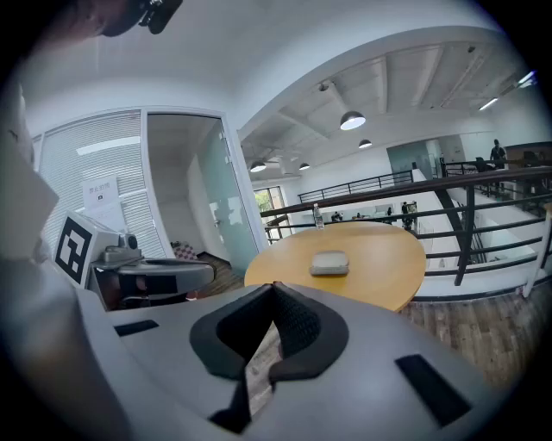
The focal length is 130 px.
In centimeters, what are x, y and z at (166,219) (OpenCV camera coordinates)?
(-308.2, 8.0, 307.1)

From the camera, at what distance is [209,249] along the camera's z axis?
11.554ft

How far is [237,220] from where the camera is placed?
1.711 metres

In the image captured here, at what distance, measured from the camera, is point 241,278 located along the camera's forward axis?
2130 millimetres

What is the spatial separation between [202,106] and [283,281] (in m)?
2.005

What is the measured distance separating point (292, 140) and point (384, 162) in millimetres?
3870

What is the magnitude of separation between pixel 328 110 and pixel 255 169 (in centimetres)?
306.0

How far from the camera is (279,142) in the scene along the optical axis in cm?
474.2

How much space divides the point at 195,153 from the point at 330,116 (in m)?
4.399

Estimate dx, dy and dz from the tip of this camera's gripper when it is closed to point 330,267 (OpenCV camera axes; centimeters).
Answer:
(25.4, 17.3, 42.2)

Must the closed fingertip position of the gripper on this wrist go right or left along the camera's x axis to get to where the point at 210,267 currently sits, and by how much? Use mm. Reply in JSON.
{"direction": "left", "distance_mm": 70}

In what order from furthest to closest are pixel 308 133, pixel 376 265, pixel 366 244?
pixel 308 133 > pixel 366 244 > pixel 376 265

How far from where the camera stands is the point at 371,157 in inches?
173.39

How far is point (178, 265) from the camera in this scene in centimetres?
12.2

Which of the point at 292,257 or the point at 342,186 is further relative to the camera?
the point at 342,186

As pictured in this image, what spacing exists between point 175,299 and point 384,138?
21.433ft

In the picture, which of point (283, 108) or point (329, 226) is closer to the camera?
point (329, 226)

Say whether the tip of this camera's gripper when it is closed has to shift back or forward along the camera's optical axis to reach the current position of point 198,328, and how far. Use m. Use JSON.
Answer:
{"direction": "back", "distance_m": 0.065}

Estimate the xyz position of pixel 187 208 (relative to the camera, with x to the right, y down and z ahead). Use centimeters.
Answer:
(-263.8, -22.8, 352.0)

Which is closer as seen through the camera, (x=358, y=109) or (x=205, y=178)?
(x=205, y=178)

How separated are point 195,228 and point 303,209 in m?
3.612

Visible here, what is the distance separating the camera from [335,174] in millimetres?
5556

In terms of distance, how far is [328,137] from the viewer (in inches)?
197.63

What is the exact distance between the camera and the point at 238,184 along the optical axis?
1.503 metres

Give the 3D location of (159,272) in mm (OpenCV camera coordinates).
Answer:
(-114, 56, 98)

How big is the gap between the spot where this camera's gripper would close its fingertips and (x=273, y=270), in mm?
636

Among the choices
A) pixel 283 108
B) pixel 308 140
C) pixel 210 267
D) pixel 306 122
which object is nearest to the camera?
pixel 210 267
